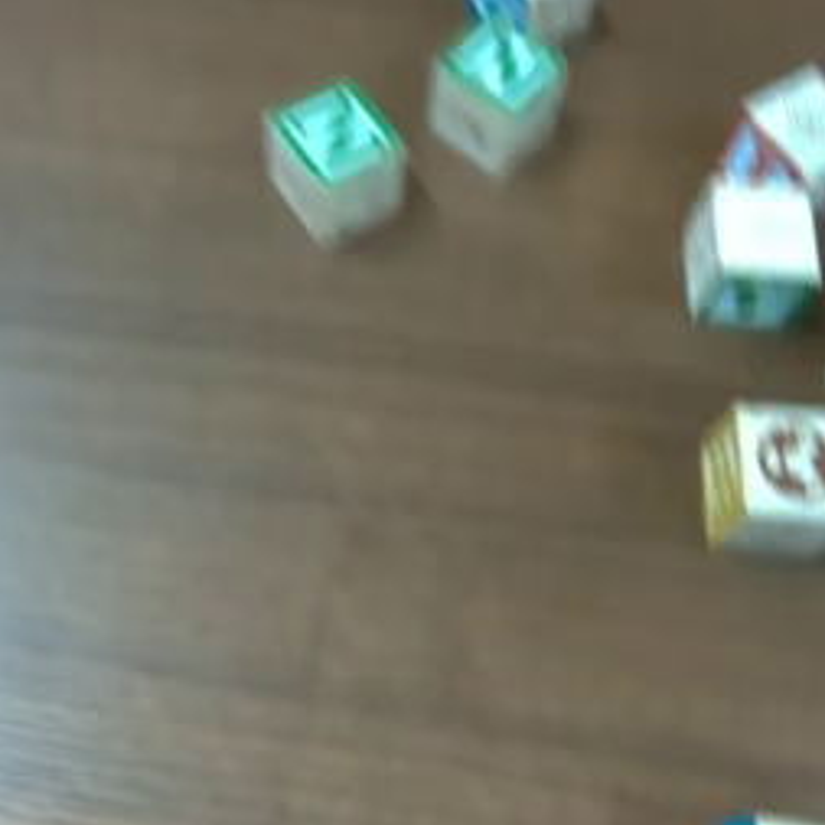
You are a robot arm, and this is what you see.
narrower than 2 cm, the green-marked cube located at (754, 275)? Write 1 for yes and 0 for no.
0
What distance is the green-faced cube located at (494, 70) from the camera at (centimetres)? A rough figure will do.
Approximately 32 cm
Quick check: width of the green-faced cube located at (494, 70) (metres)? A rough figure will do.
Approximately 0.04 m
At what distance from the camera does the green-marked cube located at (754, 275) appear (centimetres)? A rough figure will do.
Approximately 30 cm
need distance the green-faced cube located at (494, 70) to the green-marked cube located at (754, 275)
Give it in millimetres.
Approximately 100 mm
